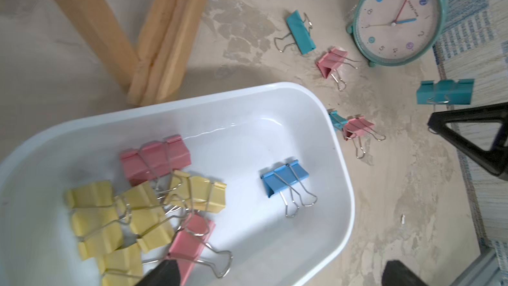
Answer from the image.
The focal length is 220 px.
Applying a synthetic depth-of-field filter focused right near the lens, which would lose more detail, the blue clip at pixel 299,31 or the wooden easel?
the blue clip
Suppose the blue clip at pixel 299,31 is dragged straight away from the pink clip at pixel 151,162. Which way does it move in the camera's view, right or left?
right
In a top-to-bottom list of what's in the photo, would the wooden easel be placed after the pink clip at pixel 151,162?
no
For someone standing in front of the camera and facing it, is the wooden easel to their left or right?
right
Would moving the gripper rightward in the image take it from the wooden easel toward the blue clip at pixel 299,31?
yes
